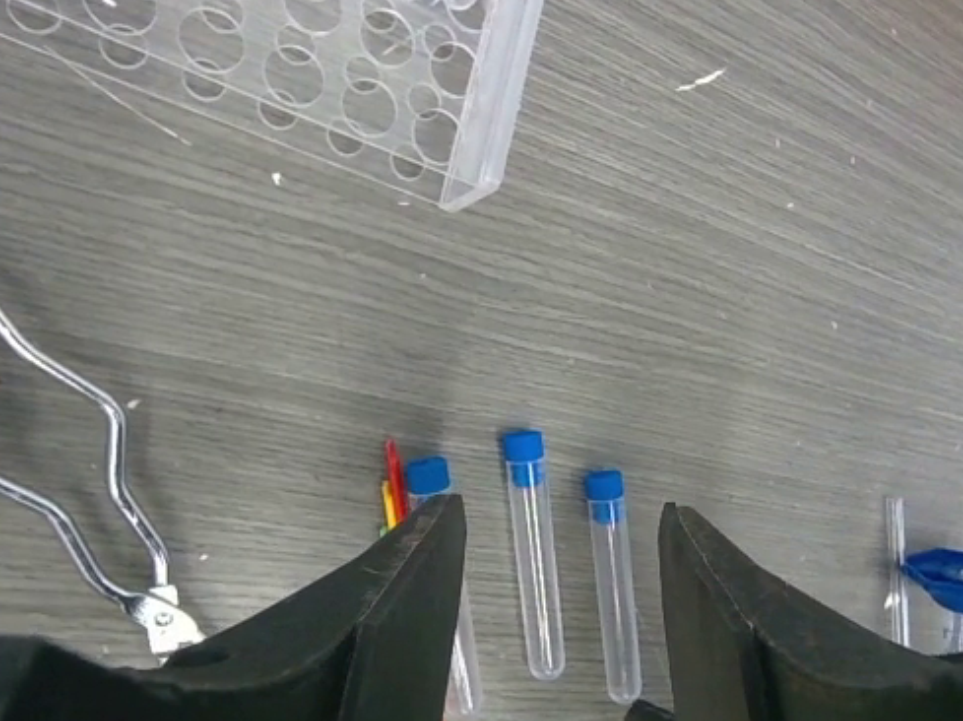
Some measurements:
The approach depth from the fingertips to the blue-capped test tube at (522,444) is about 7 centimeters.
